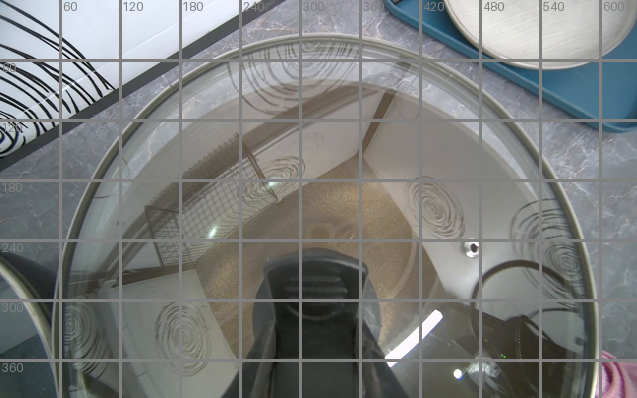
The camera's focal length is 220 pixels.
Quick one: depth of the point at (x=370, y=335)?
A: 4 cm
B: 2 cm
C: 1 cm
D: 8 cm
D: 8 cm
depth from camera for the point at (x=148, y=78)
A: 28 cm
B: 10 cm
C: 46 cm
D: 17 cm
A: 28 cm
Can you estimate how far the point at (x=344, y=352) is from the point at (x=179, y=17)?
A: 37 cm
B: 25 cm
A: 37 cm
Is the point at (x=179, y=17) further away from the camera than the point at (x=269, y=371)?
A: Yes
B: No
A: Yes
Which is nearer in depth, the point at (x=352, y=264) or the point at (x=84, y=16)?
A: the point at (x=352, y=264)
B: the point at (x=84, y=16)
A: the point at (x=352, y=264)
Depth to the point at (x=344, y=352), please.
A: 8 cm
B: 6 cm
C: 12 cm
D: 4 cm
A: 8 cm
